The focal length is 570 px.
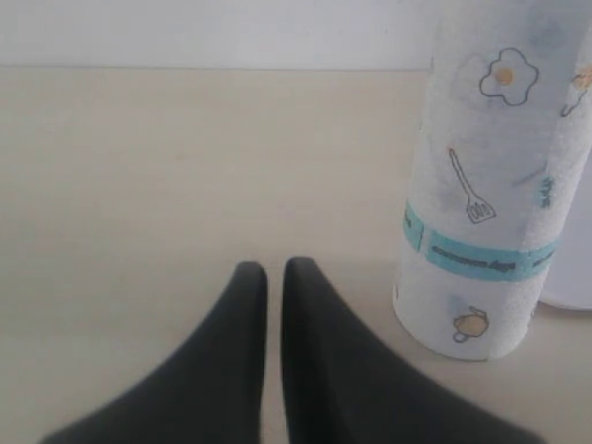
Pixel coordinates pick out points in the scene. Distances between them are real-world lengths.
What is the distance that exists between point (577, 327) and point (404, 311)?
10.7cm

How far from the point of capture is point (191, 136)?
0.53m

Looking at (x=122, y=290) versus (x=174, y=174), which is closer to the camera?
(x=122, y=290)

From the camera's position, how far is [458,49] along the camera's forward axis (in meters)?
0.25

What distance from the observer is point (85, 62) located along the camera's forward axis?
654 mm

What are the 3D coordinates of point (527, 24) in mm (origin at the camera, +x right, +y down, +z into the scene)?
(93, -79, 229)

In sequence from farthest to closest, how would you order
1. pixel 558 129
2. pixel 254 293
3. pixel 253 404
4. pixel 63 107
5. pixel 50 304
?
pixel 63 107 → pixel 50 304 → pixel 558 129 → pixel 254 293 → pixel 253 404

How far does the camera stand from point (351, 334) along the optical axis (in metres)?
0.09

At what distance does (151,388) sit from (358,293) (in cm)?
31.1

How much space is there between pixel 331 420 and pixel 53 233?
1.287 feet

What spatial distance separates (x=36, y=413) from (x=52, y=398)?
0.01 meters

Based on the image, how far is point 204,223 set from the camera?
42.8 centimetres

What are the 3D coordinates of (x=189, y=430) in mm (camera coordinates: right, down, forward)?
(-11, 21, 59)

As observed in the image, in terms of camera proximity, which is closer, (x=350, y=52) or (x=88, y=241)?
(x=88, y=241)

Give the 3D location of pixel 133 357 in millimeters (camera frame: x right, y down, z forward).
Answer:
(-92, 76, 328)

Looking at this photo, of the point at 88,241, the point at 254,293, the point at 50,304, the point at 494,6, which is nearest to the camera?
the point at 254,293

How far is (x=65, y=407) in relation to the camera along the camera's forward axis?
30.1cm

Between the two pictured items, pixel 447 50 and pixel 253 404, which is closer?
pixel 253 404

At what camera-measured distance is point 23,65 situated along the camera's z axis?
0.65m

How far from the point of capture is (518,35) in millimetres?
232

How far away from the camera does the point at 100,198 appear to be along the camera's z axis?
447 mm

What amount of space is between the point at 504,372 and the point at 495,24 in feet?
0.64

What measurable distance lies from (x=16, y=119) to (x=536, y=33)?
0.49m
